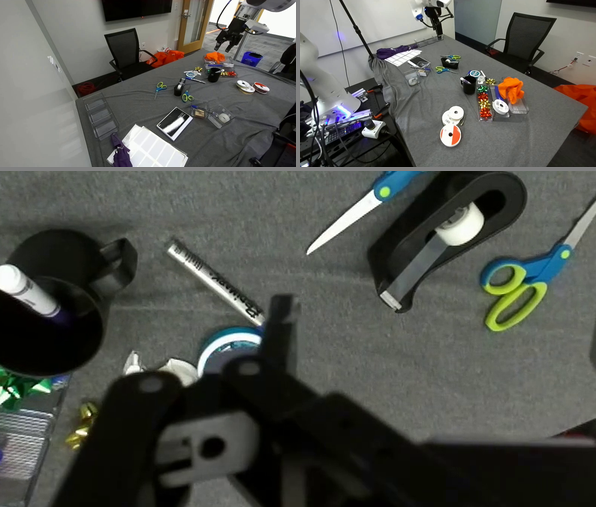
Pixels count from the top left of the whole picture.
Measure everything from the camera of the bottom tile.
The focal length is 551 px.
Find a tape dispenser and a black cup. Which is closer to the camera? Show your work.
Tape dispenser: at (388, 248), depth ≈ 51.0 cm
Black cup: at (53, 256), depth ≈ 40.1 cm
Compare the depths: 40.1 < 51.0
Closer to the camera: black cup
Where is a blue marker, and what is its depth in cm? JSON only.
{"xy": [211, 279], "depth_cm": 50.6}
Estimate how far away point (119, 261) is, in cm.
41.4
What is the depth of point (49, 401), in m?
0.491
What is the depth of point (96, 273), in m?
0.408
